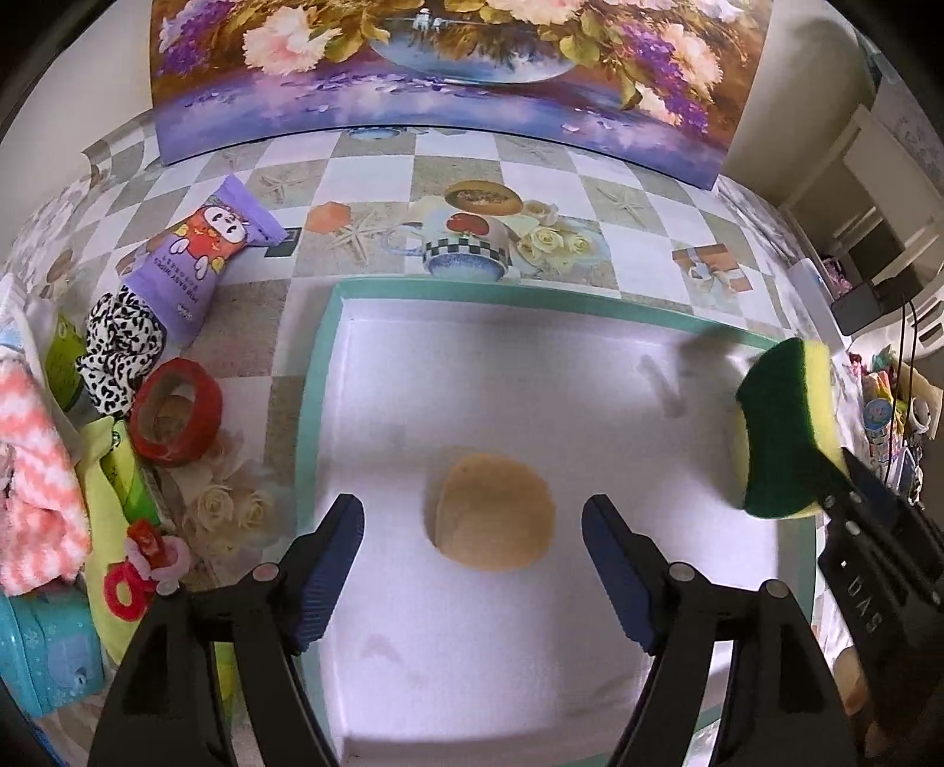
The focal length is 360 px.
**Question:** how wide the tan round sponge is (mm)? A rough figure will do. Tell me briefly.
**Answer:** Roughly 56 mm.

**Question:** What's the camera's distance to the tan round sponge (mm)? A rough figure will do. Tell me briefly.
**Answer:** Close to 139 mm.

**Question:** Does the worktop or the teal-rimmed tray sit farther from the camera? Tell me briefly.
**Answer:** the worktop

